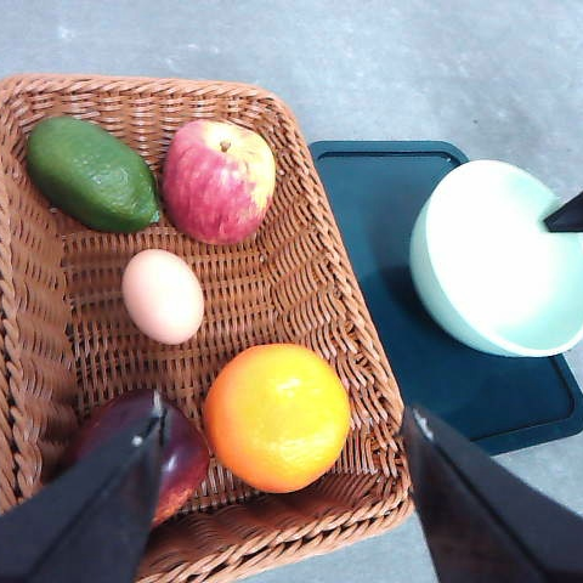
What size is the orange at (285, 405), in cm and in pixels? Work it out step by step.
True size ≈ 7.4 cm
Edges: (234, 474), (321, 358)
Apparent size = √((321 − 234)² + (474 − 358)²) = 145 px
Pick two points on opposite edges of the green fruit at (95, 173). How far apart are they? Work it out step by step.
True size ≈ 5.5 cm
Edges: (69, 214), (118, 140)
Apparent size = √((118 − 69)² + (214 − 140)²) = 89 px
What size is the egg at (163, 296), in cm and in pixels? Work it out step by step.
True size ≈ 5.8 cm
Edges: (135, 255), (190, 336)
Apparent size = √((190 − 135)² + (336 − 255)²) = 98 px
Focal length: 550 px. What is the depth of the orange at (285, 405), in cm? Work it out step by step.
Depth = focal length × true size ÷ apparent size = 550 × 7.4 ÷ 145 = 28.1 cm
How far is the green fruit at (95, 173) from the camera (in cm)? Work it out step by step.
Depth = focal length × true size ÷ apparent size = 550 × 5.5 ÷ 89 = 34.0 cm
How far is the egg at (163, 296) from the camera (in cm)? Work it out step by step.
Depth = focal length × true size ÷ apparent size = 550 × 5.8 ÷ 98 = 32.6 cm
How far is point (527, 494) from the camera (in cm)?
8.7
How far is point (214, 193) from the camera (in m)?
0.325
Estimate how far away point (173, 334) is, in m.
0.308
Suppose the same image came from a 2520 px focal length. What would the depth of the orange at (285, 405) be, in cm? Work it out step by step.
Depth = focal length × true size ÷ apparent size = 2520 × 7.4 ÷ 145 = 128.6 cm
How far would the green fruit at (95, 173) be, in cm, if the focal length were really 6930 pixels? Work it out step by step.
Depth = focal length × true size ÷ apparent size = 6930 × 5.5 ÷ 89 = 428.3 cm
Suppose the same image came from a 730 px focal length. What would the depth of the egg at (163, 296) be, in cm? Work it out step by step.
Depth = focal length × true size ÷ apparent size = 730 × 5.8 ÷ 98 = 43.2 cm
